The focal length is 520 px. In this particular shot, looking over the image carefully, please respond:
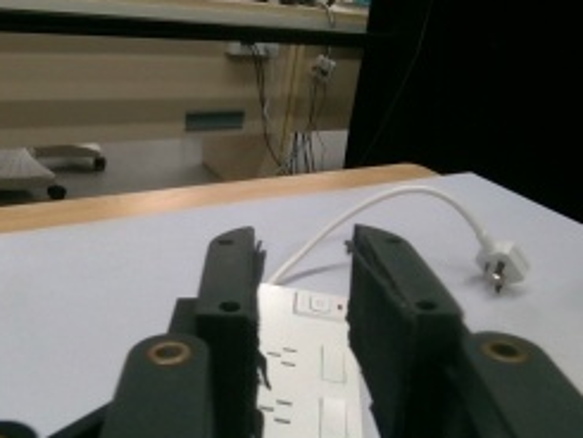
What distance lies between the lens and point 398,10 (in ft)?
5.02

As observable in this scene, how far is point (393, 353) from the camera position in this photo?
0.08m

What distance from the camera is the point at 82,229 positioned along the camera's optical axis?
44.9cm

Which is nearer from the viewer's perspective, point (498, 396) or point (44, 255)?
point (498, 396)

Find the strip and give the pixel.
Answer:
[305, 348]

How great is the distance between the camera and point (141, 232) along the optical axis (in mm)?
461

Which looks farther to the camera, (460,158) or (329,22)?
(329,22)

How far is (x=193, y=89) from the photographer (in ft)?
5.17

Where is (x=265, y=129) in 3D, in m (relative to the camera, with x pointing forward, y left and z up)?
(1.770, 0.093, 0.302)

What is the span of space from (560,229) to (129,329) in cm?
50.7

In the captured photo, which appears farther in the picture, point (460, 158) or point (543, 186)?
point (460, 158)

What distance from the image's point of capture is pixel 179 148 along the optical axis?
2.36 metres

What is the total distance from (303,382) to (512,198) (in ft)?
1.65

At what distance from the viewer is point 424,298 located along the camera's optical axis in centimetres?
7.9

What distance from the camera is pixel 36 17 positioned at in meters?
1.02

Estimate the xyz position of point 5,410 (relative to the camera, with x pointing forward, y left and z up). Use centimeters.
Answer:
(26.3, 15.5, -10.4)

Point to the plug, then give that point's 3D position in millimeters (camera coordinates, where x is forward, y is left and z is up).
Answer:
(505, 267), at (453, -181, -42)

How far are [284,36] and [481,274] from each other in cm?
106.3

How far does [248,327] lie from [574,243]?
0.60m
